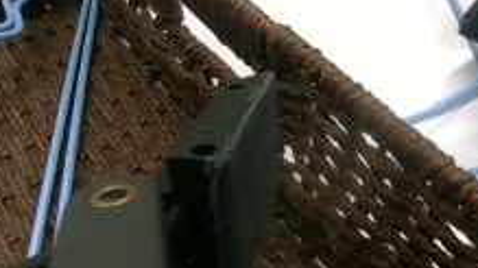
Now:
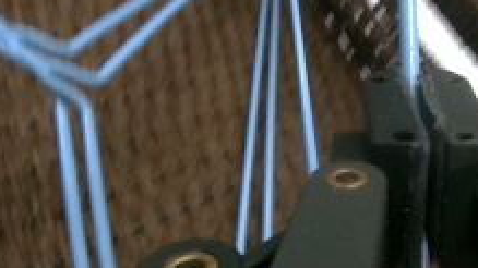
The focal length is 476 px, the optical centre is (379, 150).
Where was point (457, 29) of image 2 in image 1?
[206, 23]
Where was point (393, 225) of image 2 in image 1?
on the gripper
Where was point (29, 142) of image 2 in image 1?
out of view
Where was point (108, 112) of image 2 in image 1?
out of view
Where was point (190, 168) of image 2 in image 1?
out of view
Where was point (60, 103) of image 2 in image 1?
out of view
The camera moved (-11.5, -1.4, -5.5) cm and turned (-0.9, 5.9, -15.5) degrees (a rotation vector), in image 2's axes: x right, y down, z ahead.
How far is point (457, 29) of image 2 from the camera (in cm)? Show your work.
Same point in image 1: (206, 23)
Lens distortion: small
With the camera's turn undone = (206, 23) rotated by (0.9, -5.9, 15.5) degrees = (192, -41)
Disparity in x = 192 - 457 = -265 px
Pixels from centre = 192 - 379 = -187 px
Depth = (focal length · move right - pixels from centre · move ahead) / disparity = (476 · (-11.5) - (-187) · (-5.5)) / (-265) = (-5474 - 1028.5) / (-265) = -6502.5 / (-265) = 24.5 cm
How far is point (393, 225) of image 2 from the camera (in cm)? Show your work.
Same point in image 1: it moves with the camera, so can't triangulate
Estimated depth ≈ 9.3 cm
